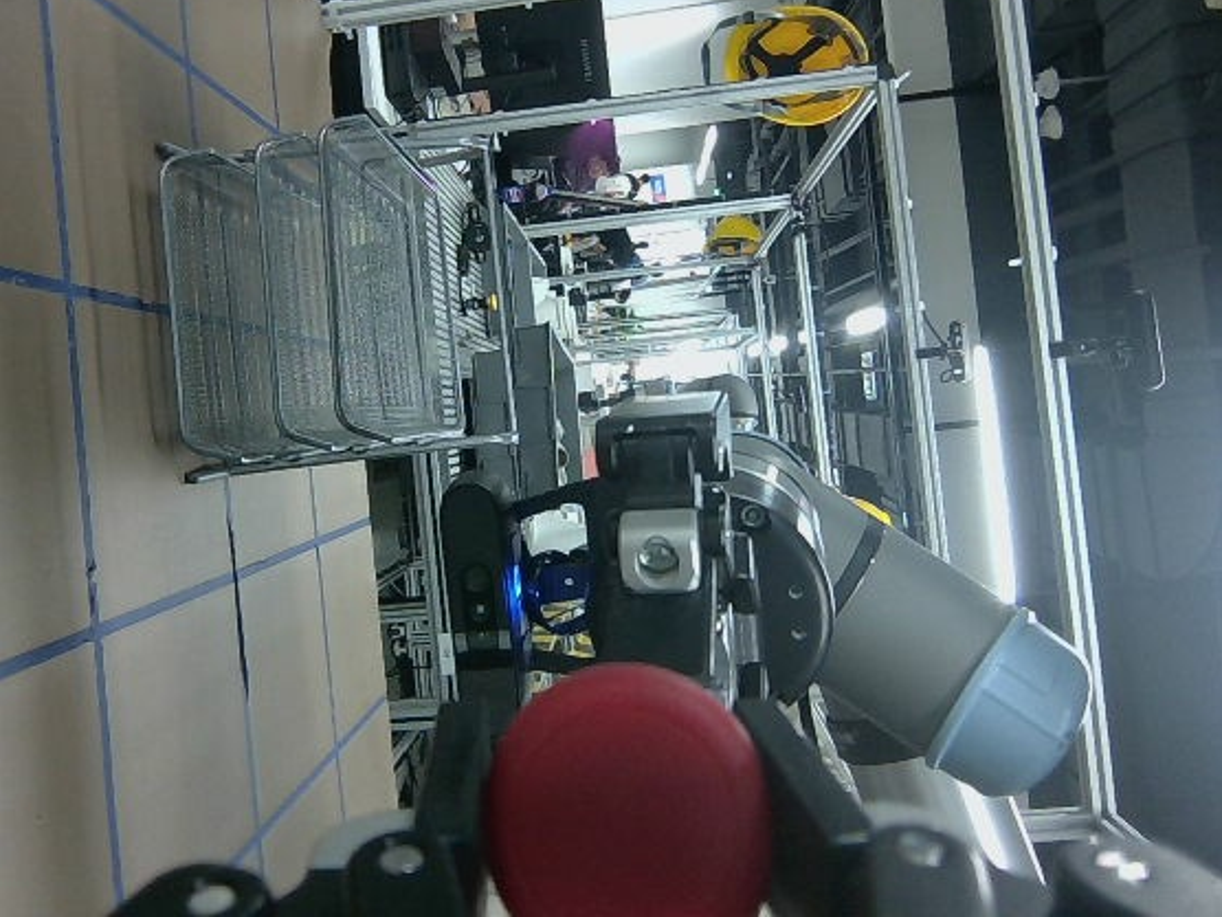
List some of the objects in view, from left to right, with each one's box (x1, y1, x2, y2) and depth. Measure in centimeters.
- metal wire basket: [160, 152, 292, 460]; 89.0 cm
- metal wire basket: [255, 136, 363, 449]; 87.9 cm
- metal wire basket: [319, 117, 462, 440]; 95.1 cm

